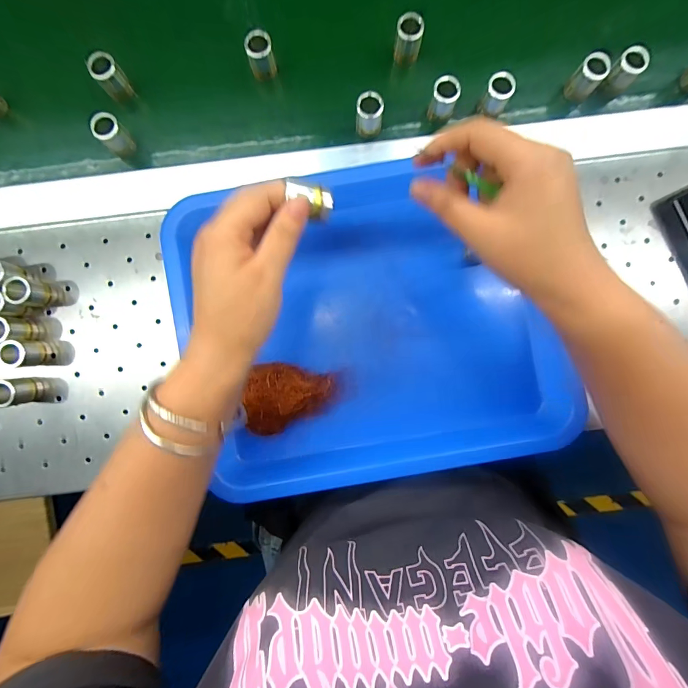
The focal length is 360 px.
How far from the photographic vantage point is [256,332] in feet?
0.693

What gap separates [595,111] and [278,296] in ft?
1.221

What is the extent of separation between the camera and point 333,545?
236 millimetres

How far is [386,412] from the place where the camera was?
14.27 inches

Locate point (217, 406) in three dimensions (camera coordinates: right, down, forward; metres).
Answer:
(-0.076, 0.038, 0.216)

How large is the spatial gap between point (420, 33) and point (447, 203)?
0.687 feet

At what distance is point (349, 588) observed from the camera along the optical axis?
0.209 meters

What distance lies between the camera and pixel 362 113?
1.016ft

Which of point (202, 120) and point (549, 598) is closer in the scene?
point (549, 598)

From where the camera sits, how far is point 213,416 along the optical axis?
0.707 feet

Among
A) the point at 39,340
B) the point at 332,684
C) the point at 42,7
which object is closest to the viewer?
the point at 332,684

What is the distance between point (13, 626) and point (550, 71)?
1.898ft

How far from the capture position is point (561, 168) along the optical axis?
0.185 m

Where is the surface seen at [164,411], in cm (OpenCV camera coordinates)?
(-10.4, 3.9, 20.8)

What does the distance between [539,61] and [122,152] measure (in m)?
0.390

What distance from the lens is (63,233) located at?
320mm

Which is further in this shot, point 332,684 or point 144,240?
point 144,240

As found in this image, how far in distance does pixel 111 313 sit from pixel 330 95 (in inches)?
11.43

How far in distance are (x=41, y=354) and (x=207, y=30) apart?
34.0 cm

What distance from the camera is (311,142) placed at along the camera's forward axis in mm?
335

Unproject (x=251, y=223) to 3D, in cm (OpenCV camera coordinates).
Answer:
(-5.4, -7.0, 20.9)

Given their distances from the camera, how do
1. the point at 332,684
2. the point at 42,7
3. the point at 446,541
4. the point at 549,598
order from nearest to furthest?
the point at 332,684
the point at 549,598
the point at 446,541
the point at 42,7

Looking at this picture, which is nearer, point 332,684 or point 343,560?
point 332,684
